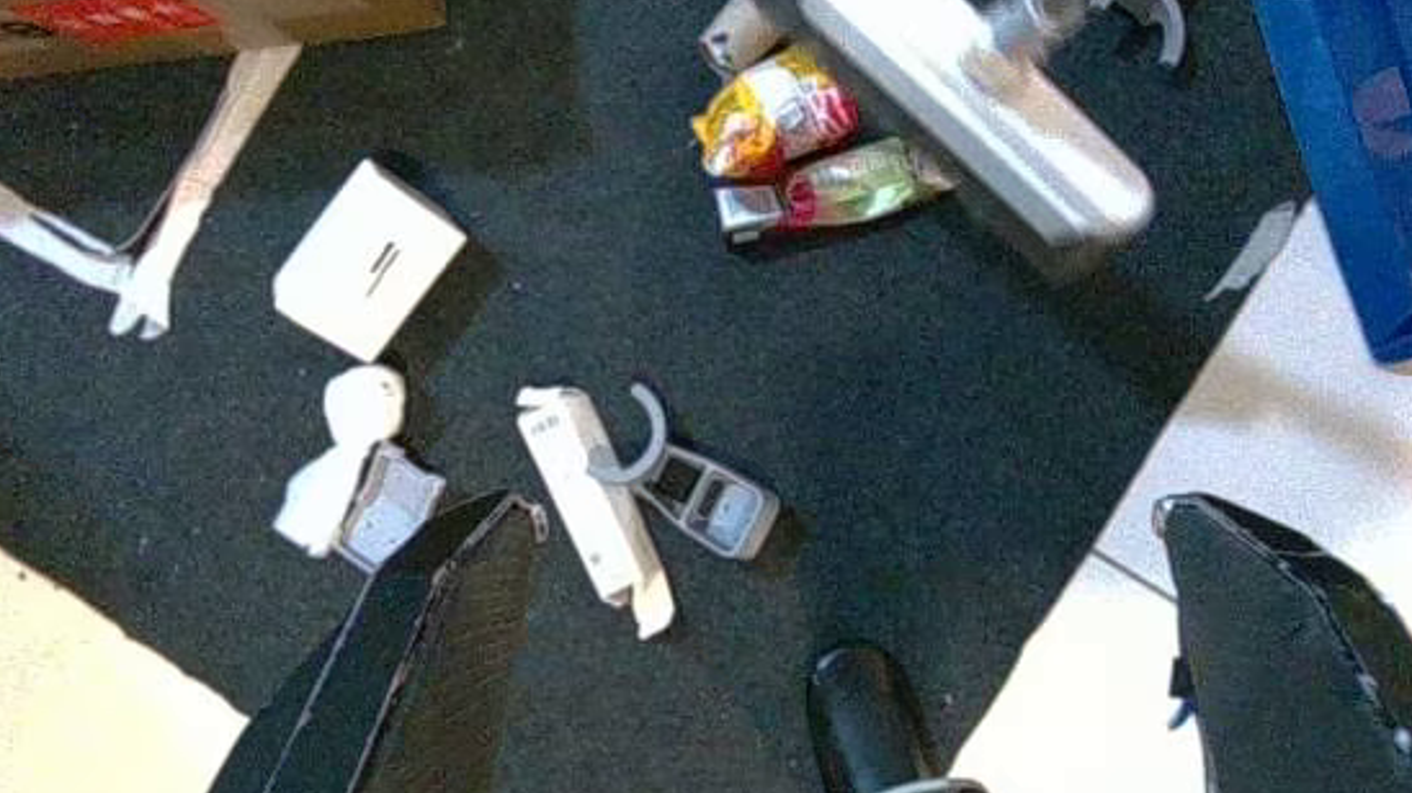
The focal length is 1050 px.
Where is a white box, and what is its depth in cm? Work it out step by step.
Pixel: (369, 256)
Edges: (312, 335), (420, 194)
Size in the image = √((420 − 312)² + (335 − 194)²) = 178 px
Physical size ≈ 10.7 cm
Depth = focal length × physical size / size in the image = 1050 × 10.7 / 178 = 63.1 cm
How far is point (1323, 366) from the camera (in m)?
0.67
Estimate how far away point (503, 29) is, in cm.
68.2
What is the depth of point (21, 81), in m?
0.70
